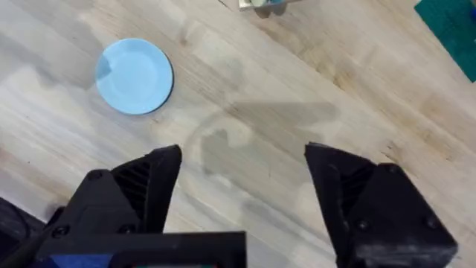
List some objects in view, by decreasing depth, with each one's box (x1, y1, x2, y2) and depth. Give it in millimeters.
1. green cloth: [415, 0, 476, 82]; 436 mm
2. light blue plate: [95, 39, 173, 115]; 417 mm

